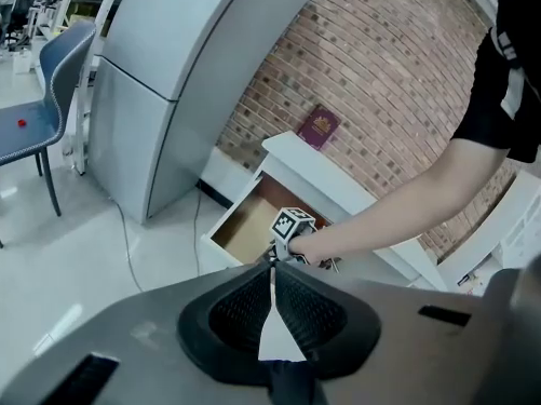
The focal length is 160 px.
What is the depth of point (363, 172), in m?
0.938
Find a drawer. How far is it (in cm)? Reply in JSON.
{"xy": [243, 221], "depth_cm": 53.7}
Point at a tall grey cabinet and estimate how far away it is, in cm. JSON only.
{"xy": [179, 49], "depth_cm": 34.9}
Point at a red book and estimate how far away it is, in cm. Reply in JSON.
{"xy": [322, 126], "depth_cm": 85.6}
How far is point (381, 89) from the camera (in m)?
0.737
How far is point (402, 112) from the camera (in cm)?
75.2
